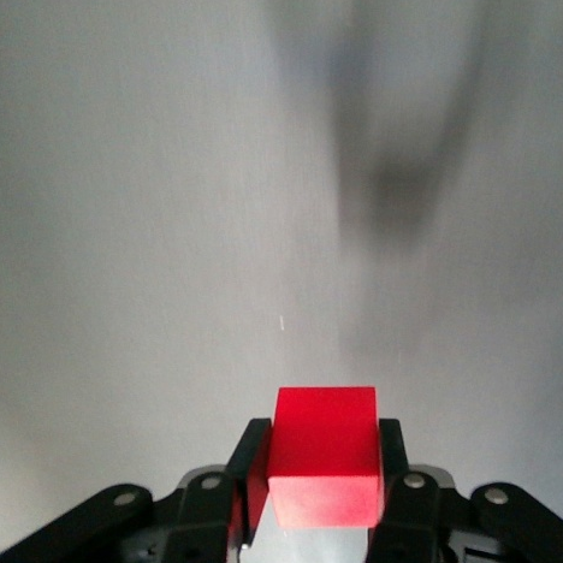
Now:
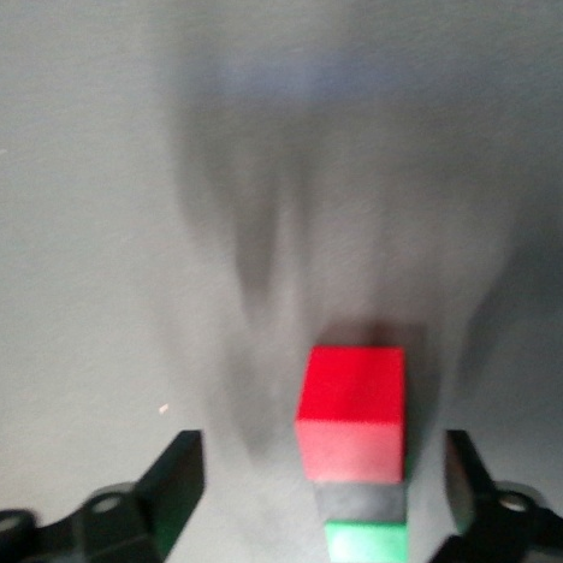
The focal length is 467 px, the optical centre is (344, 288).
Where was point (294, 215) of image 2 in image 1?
hidden
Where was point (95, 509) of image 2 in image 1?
on the gripper
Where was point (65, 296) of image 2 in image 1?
hidden
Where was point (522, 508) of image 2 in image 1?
on the gripper
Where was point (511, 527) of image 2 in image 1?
on the gripper
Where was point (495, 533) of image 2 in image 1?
on the gripper
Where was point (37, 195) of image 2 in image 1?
hidden
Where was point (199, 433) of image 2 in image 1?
on the gripper
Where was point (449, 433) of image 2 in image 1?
on the gripper
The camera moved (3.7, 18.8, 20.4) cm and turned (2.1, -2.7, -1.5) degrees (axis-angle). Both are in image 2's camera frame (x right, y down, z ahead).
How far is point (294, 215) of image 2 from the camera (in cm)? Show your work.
In image 1: hidden, so can't triangulate
Depth ≈ 14.4 cm
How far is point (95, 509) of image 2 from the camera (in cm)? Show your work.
In image 1: it moves with the camera, so can't triangulate
Depth ≈ 10.8 cm
